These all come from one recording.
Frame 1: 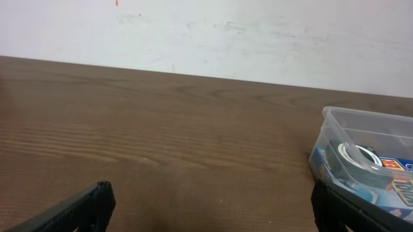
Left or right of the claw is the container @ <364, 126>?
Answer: Right
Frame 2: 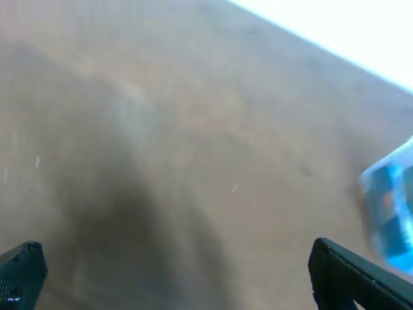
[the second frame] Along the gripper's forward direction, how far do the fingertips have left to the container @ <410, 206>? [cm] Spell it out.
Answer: Thirteen centimetres
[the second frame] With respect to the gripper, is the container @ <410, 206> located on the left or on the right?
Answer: Right
